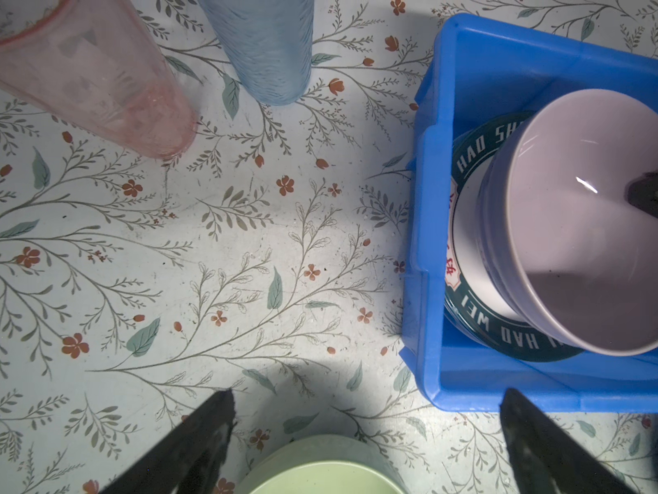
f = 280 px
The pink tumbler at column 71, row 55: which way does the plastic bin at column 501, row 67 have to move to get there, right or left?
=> Left
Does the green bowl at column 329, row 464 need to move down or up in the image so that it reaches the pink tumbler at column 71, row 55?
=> Up
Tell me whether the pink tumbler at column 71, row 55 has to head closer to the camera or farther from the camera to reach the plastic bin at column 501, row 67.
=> Farther
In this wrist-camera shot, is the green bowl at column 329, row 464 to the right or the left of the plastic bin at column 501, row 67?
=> Left
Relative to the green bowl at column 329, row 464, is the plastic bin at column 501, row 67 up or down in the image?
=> Up
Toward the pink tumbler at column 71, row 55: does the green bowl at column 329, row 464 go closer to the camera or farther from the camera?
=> Closer
